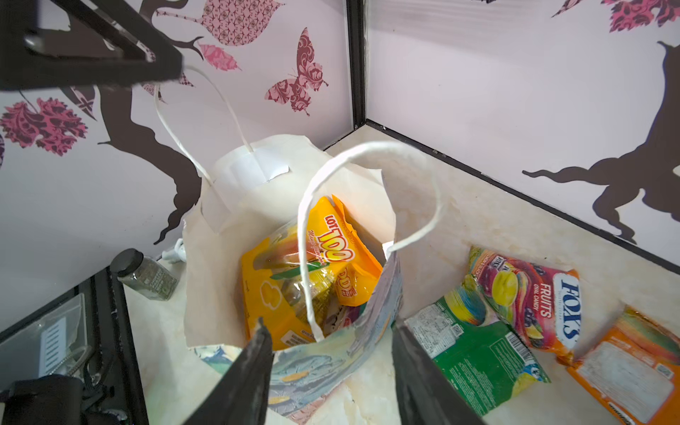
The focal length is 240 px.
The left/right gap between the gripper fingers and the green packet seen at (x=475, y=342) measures 18.9 cm right.
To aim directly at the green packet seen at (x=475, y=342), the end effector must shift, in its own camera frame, down.
